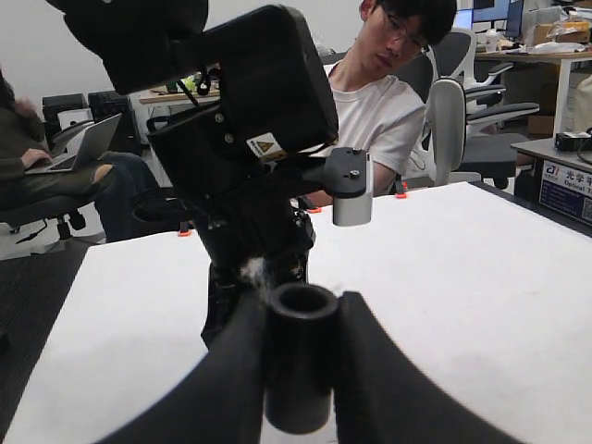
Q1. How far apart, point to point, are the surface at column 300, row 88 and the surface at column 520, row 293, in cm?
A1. 34.4 cm.

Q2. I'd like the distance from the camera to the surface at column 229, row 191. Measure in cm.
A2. 23.1 cm.

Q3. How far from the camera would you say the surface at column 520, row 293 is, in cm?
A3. 44.0 cm.

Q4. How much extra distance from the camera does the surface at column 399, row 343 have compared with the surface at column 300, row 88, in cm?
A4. 17.1 cm.

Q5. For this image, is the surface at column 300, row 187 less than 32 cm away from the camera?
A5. Yes.

